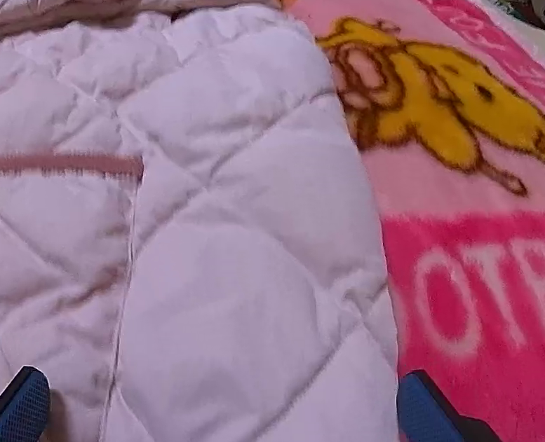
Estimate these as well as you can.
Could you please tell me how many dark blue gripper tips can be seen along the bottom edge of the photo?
Two gripper tips

From the camera, how far is the point at 246,265? [metres] Number only.
0.138

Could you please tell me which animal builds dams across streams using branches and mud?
Beavers build dams across streams using branches and mud.

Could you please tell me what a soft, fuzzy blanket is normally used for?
Keeping warm

Under 0.066 m from the camera, the point at 200,387? Answer yes or no.
No

What is the depth value of the bright pink blanket at pixel 542,285? [metres] Number only.
0.174

Is the point at 199,101 less than 0.1 m out from the lens? Answer yes or no.
No

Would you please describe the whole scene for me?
A pale, quilted fabric item with a pinkish strip of trim on its left side fills much of the view. Beside it on the right is a fuzzy pink fabric with a yellow cartoon character and some light lettering. Two dark blue gripper tips appear at the bottom corners.

